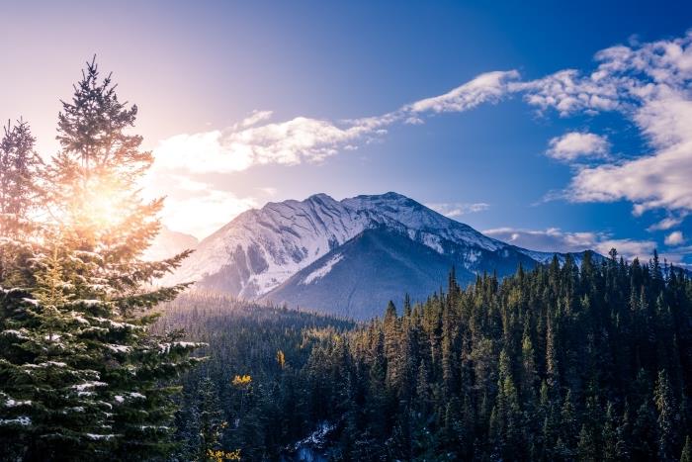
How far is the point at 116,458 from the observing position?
1669cm

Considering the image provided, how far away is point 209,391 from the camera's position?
5256cm

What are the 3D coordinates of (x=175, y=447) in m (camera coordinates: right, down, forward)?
(-6.15, 7.81, 18.00)

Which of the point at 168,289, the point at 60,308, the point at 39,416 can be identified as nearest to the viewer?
the point at 39,416

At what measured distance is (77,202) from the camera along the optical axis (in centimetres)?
2131

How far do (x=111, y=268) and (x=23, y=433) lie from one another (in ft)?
24.4

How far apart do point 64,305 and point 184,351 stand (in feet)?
15.0

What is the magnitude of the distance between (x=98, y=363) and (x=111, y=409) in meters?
1.88

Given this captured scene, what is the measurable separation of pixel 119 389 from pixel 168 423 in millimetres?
4198

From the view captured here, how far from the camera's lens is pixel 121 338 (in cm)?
1811

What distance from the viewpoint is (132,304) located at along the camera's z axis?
65.2 ft

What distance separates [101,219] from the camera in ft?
69.7

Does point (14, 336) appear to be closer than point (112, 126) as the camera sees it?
Yes

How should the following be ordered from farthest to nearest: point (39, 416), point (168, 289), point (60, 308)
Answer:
1. point (168, 289)
2. point (60, 308)
3. point (39, 416)

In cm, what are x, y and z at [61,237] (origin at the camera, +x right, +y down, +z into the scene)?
(-1068, 26, 1875)

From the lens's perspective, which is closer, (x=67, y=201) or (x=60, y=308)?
(x=60, y=308)

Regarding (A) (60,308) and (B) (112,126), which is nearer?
(A) (60,308)

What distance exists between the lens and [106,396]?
16.5 m

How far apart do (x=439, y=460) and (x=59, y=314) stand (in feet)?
248

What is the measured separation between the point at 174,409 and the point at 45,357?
5.64 meters

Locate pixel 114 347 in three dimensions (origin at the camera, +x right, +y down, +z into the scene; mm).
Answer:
(-7764, 3907, 16719)

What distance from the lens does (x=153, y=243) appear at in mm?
21547

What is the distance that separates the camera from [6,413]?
1367 centimetres
